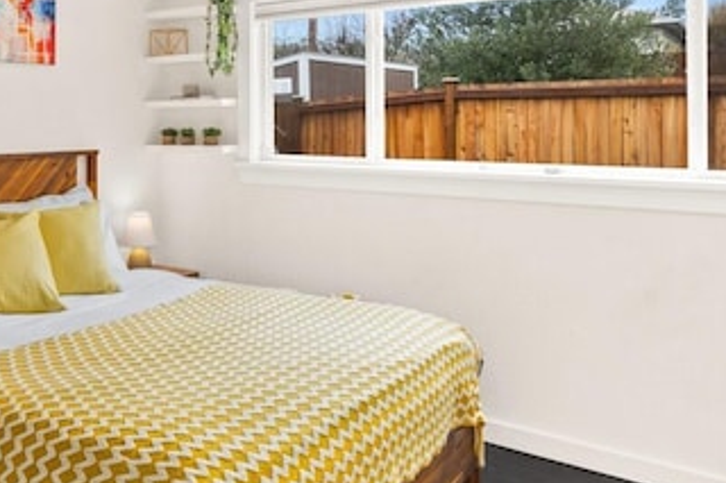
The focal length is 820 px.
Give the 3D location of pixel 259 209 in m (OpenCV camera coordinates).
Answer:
(-0.57, -0.17, 4.41)

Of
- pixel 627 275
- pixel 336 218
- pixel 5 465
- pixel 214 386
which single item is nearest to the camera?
pixel 5 465

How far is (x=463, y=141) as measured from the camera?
3937 millimetres

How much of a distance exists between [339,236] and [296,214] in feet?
0.95

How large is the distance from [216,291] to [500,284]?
126cm

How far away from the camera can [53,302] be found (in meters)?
3.06

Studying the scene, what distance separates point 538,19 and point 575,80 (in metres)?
0.32

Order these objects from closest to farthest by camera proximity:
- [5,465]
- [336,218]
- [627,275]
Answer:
[5,465] < [627,275] < [336,218]

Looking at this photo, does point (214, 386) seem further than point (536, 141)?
No

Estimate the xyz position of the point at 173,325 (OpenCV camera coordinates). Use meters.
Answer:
(-0.70, 0.31, 2.94)

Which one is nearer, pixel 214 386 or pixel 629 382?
pixel 214 386

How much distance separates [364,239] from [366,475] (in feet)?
6.62

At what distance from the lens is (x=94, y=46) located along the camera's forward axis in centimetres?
422

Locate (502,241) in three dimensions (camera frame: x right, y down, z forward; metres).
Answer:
(0.60, 0.00, 3.72)

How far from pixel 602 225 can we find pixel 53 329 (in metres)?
2.21

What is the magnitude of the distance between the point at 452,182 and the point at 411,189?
0.21 meters

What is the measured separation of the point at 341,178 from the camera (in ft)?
13.5

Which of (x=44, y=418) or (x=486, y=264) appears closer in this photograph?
(x=44, y=418)

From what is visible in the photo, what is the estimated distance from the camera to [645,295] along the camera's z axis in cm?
343

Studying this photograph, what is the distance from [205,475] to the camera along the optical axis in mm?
1720

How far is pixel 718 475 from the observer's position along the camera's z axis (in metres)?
3.31

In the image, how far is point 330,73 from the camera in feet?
14.2

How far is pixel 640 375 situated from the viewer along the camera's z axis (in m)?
3.45
